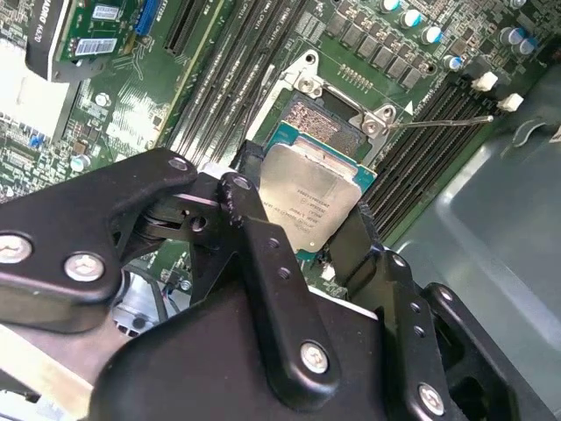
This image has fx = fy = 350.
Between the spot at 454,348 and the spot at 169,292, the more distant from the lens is the spot at 169,292.
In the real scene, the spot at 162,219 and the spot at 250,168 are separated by 40 mm, point to point.
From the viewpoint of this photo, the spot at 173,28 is 182 mm away.
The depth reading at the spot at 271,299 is 71 mm.
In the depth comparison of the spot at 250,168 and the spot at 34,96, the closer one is the spot at 250,168.
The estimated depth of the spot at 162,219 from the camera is 102 mm.
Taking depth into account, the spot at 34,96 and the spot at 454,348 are 241 mm apart.
